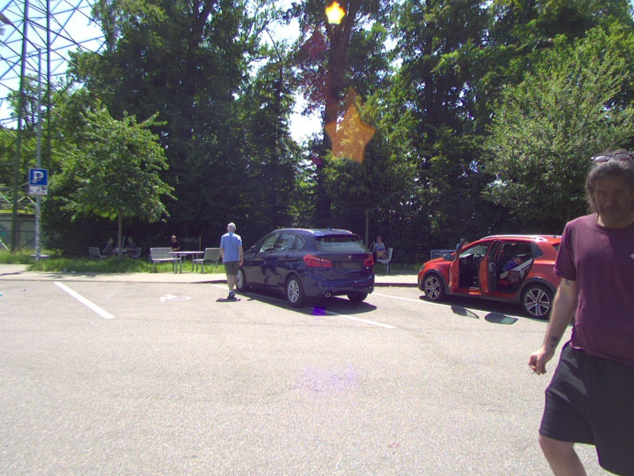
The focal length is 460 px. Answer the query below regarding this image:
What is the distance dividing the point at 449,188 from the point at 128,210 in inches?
634

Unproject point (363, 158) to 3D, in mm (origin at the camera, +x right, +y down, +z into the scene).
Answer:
(1833, -3008, 17898)

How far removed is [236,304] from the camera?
9.39 metres

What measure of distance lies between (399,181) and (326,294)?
9.87 meters

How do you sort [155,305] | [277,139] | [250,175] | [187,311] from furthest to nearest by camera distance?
[250,175] > [277,139] > [155,305] > [187,311]

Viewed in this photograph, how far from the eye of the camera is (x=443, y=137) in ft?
82.0

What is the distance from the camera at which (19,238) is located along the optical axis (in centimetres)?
3724

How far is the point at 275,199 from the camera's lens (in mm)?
29011

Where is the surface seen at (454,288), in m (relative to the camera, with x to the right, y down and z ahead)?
(2.72, 0.96, 9.04)

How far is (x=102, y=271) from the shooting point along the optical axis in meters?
16.2

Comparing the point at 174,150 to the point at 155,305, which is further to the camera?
the point at 174,150

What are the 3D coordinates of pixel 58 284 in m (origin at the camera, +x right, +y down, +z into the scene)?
(-7.16, 1.25, 12.68)

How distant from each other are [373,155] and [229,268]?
9.92 meters

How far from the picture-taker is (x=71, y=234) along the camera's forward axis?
30390mm

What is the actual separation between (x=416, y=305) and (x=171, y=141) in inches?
844

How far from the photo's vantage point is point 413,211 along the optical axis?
81.1 ft

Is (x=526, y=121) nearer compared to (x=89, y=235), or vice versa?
(x=526, y=121)

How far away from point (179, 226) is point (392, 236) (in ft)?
43.9

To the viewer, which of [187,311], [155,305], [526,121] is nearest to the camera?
[187,311]

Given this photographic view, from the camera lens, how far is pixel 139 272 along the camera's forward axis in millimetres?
16177

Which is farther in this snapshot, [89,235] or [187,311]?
[89,235]

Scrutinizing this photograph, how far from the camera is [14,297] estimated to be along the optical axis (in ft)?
33.9

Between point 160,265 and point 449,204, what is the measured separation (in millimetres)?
14530
